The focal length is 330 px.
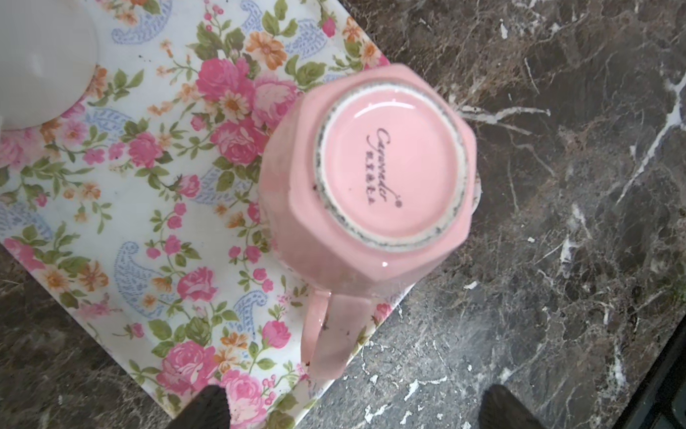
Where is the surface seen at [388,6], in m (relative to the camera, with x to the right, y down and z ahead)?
(0.032, -0.137, 0.234)

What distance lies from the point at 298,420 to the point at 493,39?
27.3 cm

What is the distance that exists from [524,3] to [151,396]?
1.140 ft

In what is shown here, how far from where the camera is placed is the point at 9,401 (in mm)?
168

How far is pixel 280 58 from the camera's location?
21.1 cm

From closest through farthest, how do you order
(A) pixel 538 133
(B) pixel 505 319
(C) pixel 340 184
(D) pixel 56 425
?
1. (C) pixel 340 184
2. (D) pixel 56 425
3. (B) pixel 505 319
4. (A) pixel 538 133

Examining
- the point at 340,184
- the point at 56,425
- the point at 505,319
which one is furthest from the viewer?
the point at 505,319

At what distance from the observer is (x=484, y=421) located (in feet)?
0.300

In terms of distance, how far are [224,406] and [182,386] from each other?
10.5 centimetres

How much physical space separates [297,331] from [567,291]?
194 mm

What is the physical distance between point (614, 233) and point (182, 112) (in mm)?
314

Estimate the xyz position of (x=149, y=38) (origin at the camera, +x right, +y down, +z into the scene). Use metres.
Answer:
(-0.112, -0.096, 0.197)

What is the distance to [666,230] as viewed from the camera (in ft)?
0.850

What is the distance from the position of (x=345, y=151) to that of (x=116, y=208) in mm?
152

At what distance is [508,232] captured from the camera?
231mm

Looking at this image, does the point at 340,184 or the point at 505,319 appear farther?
the point at 505,319

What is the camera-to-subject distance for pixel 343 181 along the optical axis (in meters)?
0.093

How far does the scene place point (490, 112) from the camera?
240 mm

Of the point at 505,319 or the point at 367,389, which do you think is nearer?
the point at 367,389

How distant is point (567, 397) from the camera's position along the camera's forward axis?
22.6cm

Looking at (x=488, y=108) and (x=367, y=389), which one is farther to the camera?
(x=488, y=108)

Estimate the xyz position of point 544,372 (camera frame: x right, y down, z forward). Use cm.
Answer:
(14.0, 10.2, 22.5)

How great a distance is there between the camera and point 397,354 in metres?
0.206
